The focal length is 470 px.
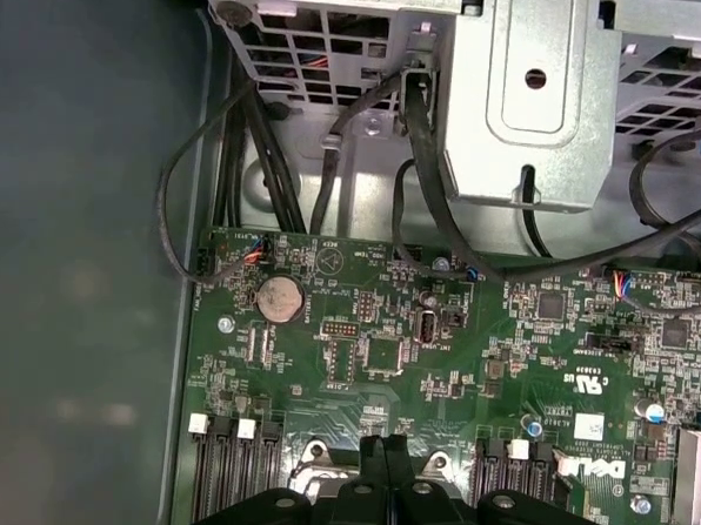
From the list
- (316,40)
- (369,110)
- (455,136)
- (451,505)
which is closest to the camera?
(451,505)

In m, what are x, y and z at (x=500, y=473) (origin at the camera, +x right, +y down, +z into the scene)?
(0.067, 0.094, 0.205)

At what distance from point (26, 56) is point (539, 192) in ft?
0.428

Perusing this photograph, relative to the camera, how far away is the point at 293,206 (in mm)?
225

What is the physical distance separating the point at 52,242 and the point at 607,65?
158mm

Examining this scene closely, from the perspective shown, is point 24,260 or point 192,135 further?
point 192,135

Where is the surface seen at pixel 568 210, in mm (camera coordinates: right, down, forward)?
(65, -15, 137)

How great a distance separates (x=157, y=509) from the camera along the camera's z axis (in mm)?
201

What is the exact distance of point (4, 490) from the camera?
108mm

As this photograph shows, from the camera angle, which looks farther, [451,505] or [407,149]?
[407,149]

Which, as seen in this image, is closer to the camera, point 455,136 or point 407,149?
point 455,136

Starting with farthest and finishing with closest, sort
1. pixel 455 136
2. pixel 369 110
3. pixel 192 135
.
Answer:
1. pixel 369 110
2. pixel 192 135
3. pixel 455 136

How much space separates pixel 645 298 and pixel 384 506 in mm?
175

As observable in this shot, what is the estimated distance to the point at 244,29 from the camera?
0.517ft

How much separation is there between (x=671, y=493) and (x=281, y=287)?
0.201 metres

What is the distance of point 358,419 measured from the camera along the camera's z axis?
0.212 metres

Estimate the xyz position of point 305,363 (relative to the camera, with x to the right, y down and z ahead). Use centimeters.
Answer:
(-2.1, 4.6, 21.3)

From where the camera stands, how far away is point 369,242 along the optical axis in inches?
8.43

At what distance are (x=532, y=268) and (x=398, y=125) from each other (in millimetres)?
93

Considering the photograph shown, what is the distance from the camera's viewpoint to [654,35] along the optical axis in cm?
13.4

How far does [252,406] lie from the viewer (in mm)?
212

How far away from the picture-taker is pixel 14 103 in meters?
0.099

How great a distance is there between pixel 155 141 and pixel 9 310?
0.275 ft
